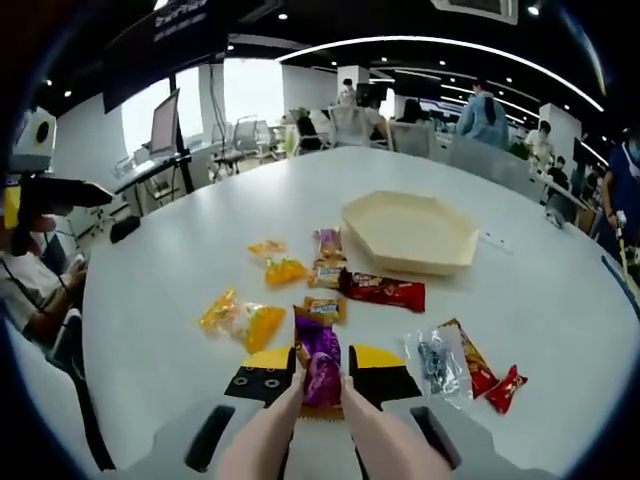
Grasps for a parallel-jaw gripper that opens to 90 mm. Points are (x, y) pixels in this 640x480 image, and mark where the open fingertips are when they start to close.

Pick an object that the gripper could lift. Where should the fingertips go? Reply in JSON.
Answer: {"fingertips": [[228, 343], [253, 302]]}

